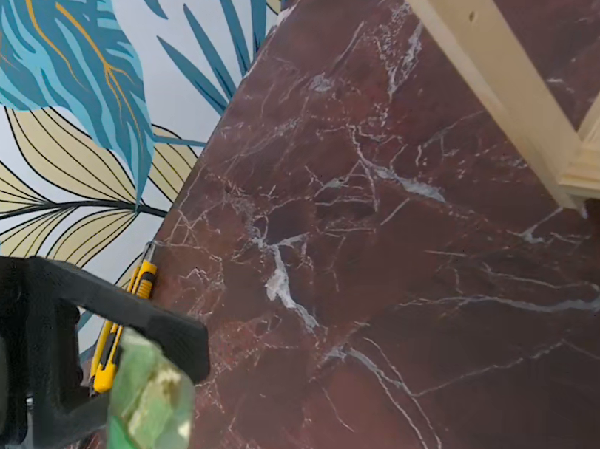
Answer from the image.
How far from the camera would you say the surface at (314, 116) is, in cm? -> Looks like 45.6 cm.
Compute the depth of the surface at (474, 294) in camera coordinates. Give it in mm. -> Around 289 mm.
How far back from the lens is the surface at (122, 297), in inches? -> Somewhere near 5.7 in.
